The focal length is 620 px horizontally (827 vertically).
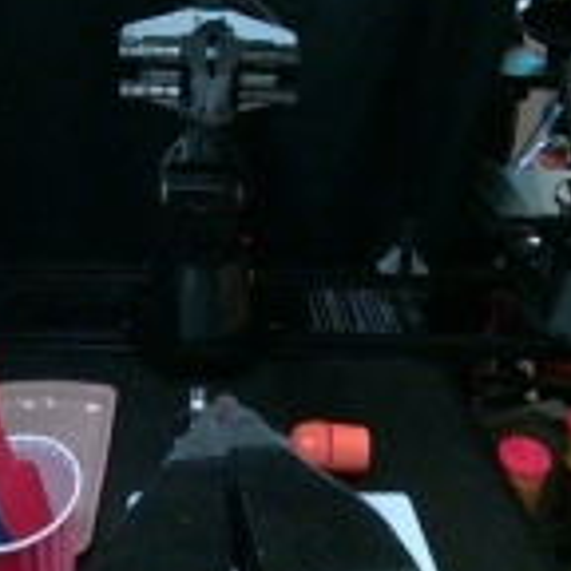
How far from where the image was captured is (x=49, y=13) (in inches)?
32.54

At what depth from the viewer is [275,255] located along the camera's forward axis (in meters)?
0.974

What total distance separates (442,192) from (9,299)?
634 millimetres

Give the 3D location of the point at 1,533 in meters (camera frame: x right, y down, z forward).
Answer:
(-0.203, 0.134, 0.418)

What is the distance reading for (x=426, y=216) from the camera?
0.969m

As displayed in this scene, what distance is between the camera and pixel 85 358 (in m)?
0.743

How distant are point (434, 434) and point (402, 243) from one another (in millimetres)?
342

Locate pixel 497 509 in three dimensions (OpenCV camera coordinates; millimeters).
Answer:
(195, 156, 592)

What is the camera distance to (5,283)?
2.833 ft

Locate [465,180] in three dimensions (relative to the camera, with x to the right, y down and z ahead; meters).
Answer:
(0.254, -0.111, 0.933)

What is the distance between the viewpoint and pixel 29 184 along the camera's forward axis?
2.943 ft

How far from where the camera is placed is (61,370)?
721 millimetres

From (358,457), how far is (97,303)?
17.07 inches

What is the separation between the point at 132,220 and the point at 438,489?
54.4 cm

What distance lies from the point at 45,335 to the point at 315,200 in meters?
0.421

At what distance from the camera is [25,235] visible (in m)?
0.922

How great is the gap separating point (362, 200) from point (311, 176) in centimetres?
8.5

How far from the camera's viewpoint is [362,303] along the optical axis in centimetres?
87.9
